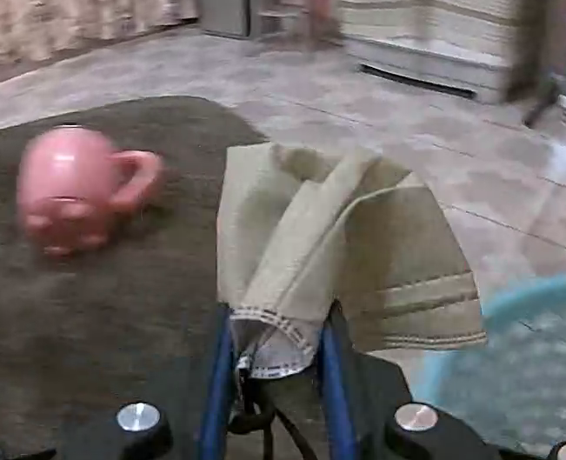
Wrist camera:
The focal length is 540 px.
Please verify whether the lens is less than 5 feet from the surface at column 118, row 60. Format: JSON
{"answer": false}

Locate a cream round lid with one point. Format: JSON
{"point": null}

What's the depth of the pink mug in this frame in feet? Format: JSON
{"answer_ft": 1.1}

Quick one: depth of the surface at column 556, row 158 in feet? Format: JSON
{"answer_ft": 5.1}

